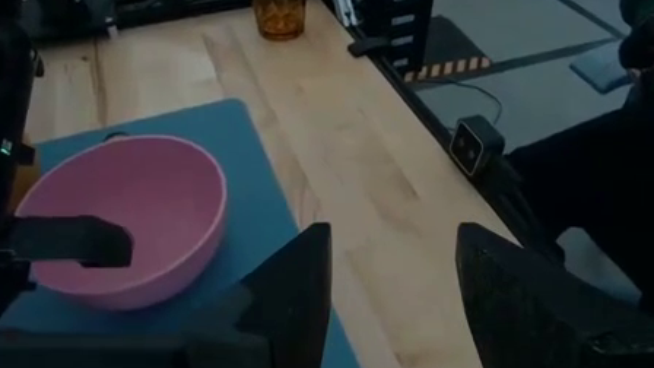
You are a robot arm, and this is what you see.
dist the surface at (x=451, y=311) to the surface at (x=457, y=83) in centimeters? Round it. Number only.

182

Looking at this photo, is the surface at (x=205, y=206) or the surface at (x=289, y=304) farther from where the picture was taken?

surface at (x=205, y=206)

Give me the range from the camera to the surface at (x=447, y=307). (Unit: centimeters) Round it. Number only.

38

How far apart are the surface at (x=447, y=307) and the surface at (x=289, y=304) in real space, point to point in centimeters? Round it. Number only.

34

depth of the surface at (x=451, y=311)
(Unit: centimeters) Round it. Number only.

38

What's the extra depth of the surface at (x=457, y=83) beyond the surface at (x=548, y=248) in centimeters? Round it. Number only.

163

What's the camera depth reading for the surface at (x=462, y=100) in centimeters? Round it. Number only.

197

